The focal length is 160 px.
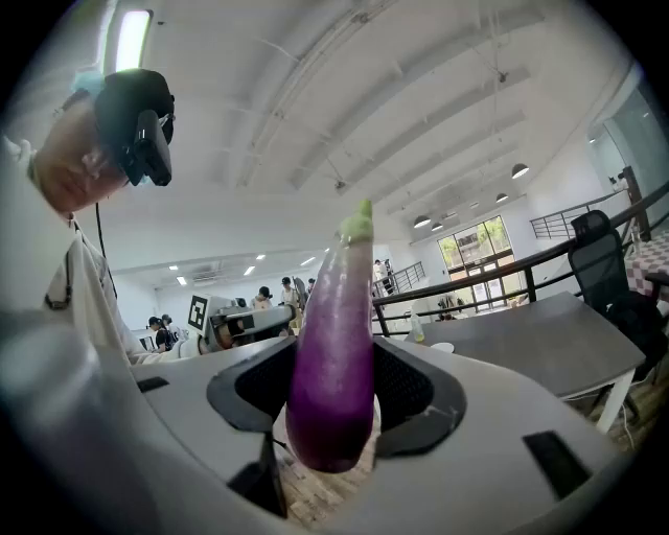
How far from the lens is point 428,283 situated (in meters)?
7.479

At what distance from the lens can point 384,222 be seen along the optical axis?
612.8 cm

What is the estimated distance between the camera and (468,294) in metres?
6.501

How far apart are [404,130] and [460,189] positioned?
4562 millimetres

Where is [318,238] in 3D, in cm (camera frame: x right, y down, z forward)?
(-39.2, -56.1, 352.1)

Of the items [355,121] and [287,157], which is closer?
[355,121]

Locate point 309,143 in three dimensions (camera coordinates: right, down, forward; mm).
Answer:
(-463, -2158, 2431)

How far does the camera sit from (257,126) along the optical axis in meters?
1.542

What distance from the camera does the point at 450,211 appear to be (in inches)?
235.23

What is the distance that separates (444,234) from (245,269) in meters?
9.216

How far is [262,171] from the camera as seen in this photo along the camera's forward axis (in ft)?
8.592

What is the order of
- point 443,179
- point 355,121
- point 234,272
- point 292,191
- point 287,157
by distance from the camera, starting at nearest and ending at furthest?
point 355,121 → point 287,157 → point 292,191 → point 443,179 → point 234,272

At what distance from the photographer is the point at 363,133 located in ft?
8.294

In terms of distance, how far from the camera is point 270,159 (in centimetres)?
244.0

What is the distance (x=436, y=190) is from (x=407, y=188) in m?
1.226

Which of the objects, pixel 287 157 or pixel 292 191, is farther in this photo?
pixel 292 191

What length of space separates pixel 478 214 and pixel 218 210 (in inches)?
337.91

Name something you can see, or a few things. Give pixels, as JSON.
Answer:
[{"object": "eggplant", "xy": [331, 334]}]
